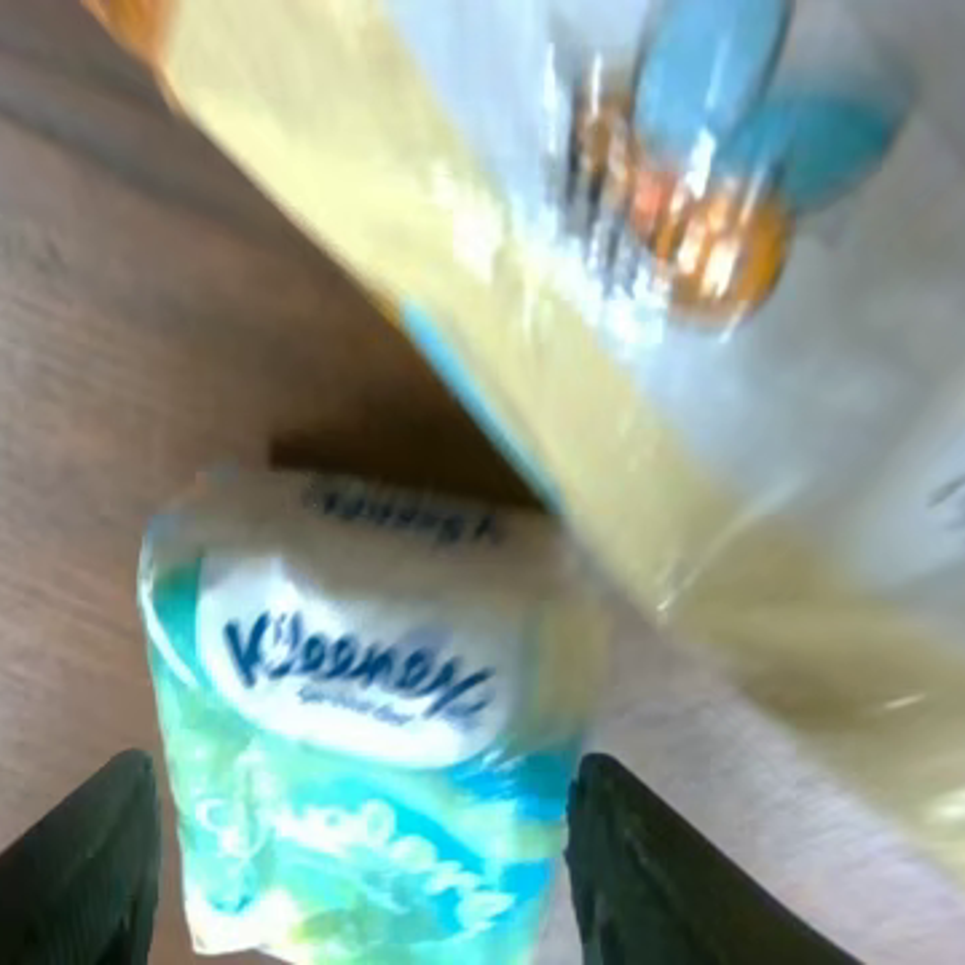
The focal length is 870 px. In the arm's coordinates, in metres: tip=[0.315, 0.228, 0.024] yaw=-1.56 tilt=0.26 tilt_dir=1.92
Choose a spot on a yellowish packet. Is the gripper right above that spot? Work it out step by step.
Yellowish packet: pixel (585, 349)
Going straight down, the gripper lands at: (359, 792)
Gap right in the image ~ 0.018 m
Gap up in the image ~ 0.043 m
Image right, in the arm's axes = (cos(yaw), sin(yaw)) = (cos(-1.56), sin(-1.56)) = (0.011, -1.000)
Image up, in the arm's axes = (-sin(yaw), cos(yaw)) = (1.000, 0.011)
Move = gap right * image right + gap up * image up = 0.018 * (0.011, -1.000) + 0.043 * (1.000, 0.011) = (0.043, -0.018) m
Goal = tip + move = (0.315, 0.228) + (0.043, -0.018) = (0.358, 0.210) m
Distance to move = sqrt(0.043**2 + (-0.018)**2) = 0.047 m
Lined up (within 0.02 m)? 0.047 >= 0.02, so no
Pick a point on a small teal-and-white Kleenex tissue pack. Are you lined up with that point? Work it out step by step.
Small teal-and-white Kleenex tissue pack: pixel (368, 725)
Going straight down, the gripper lands at: (359, 792)
Gap right in the image ~ 0.001 m
Gap up in the image ~ 0.010 m
Image right, in the arm's axes = (cos(yaw), sin(yaw)) = (cos(-1.56), sin(-1.56)) = (0.011, -1.000)
Image up, in the arm's axes = (-sin(yaw), cos(yaw)) = (1.000, 0.011)
Move = gap right * image right + gap up * image up = 0.001 * (0.011, -1.000) + 0.010 * (1.000, 0.011) = (0.010, -0.001) m
Goal = tip + move = (0.315, 0.228) + (0.010, -0.001) = (0.325, 0.227) m
Distance to move = sqrt(0.010**2 + (-0.001)**2) = 0.010 m
Lined up (within 0.02 m)? 0.010 < 0.02, so yes
